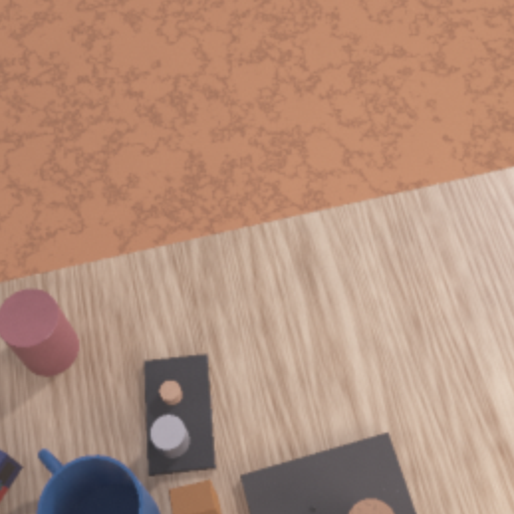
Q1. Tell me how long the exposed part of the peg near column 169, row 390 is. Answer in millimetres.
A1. roughly 16 mm

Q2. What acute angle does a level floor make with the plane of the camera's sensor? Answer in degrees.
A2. roughly 26°

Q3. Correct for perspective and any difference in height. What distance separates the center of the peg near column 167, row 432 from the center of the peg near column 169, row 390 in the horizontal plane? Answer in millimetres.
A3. roughly 42 mm

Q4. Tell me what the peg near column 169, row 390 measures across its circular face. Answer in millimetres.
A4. roughly 18 mm

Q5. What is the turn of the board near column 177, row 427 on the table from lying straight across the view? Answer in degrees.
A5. roughly 85°

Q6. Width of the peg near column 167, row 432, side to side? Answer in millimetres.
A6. roughly 30 mm

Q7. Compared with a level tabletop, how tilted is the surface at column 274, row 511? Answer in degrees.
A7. roughly 0°

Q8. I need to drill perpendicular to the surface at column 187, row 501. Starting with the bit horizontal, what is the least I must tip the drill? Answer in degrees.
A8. roughly 90°

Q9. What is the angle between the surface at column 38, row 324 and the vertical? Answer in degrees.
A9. roughly 90°

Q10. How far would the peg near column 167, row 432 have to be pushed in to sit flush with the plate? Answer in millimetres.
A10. roughly 31 mm

